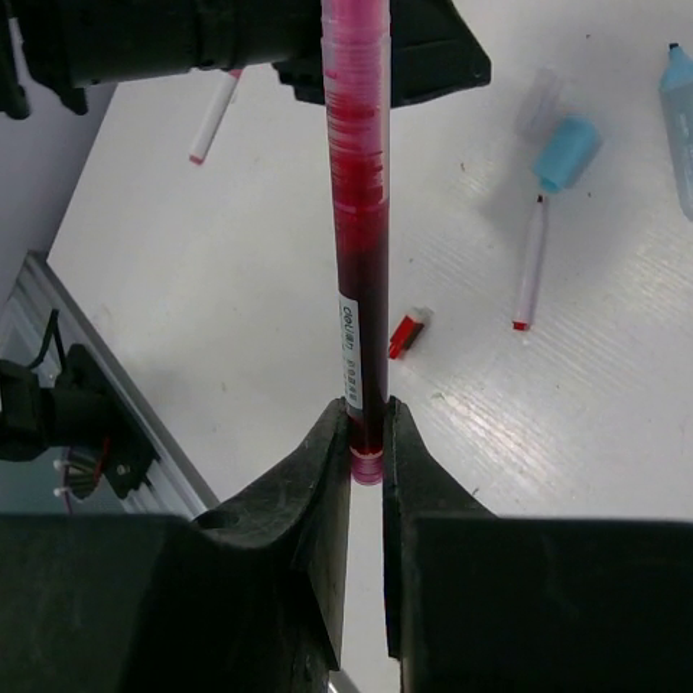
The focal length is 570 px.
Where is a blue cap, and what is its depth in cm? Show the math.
Position in the image: (572, 147)
Edges: (544, 190), (588, 121)
Apparent size = sqrt((588 - 544)**2 + (190 - 121)**2) = 82 px
Actual size ~ 4.8 cm
Depth = focal length * actual size / apparent size = 570 * 4.8 / 82 = 33.4 cm
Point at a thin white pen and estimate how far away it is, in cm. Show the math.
Position in the image: (527, 296)
Edges: (521, 329), (542, 196)
Apparent size = sqrt((542 - 521)**2 + (329 - 196)**2) = 135 px
Actual size ~ 8.8 cm
Depth = focal length * actual size / apparent size = 570 * 8.8 / 135 = 37.2 cm
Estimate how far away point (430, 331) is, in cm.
40.9
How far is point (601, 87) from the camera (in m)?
0.354
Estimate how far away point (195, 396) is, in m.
0.552
